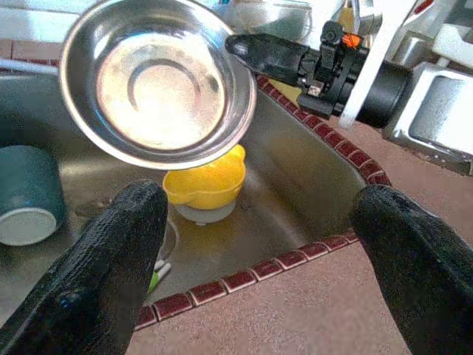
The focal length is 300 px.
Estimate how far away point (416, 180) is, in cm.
29.4
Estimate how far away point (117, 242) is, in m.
0.067
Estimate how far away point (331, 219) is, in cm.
35.3
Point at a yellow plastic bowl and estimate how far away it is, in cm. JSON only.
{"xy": [209, 186], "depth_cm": 39.5}
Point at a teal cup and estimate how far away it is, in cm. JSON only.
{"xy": [32, 199], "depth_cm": 30.7}
